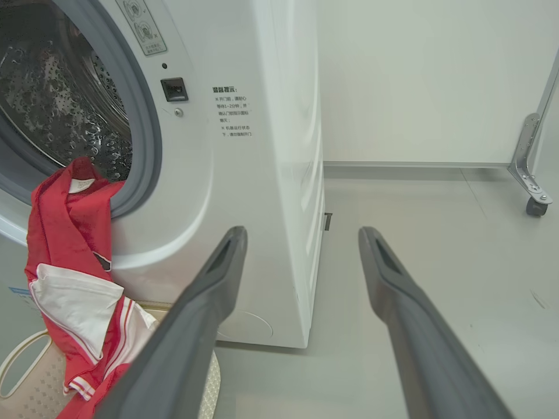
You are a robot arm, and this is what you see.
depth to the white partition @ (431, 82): 771 mm
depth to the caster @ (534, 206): 721 mm
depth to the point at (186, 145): 314 mm
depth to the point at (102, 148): 664 mm
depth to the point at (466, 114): 791 mm
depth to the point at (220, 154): 291 mm
